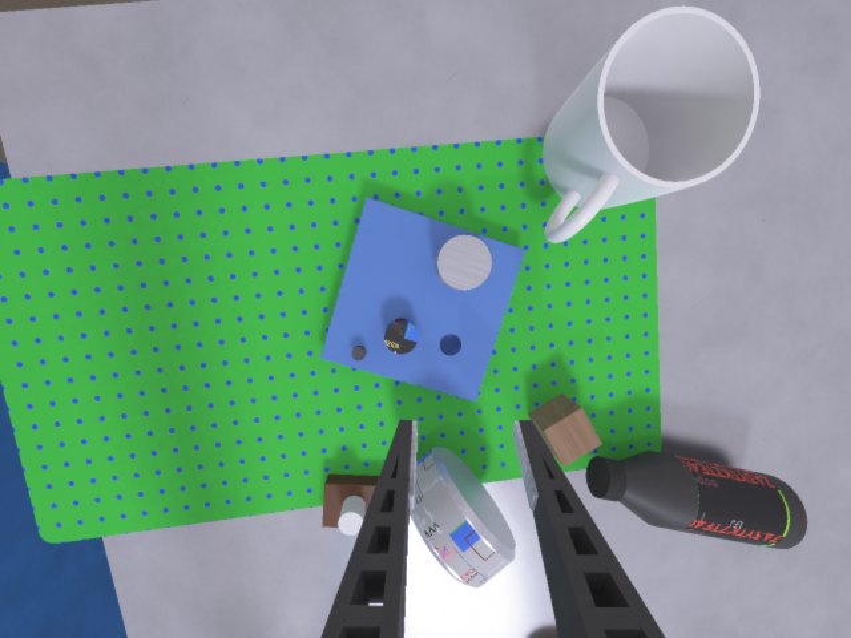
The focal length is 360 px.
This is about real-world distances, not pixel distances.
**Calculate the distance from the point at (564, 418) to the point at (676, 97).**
Roughly 228 mm

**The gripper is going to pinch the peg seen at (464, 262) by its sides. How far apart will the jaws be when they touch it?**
Roughly 36 mm

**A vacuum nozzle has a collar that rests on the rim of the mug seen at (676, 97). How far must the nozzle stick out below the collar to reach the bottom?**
Roughly 77 mm

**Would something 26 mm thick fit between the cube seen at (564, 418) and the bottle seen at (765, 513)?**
No

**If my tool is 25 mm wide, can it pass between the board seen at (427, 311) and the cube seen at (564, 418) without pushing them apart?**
Yes

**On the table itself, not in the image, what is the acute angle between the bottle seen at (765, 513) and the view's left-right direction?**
Roughly 13°

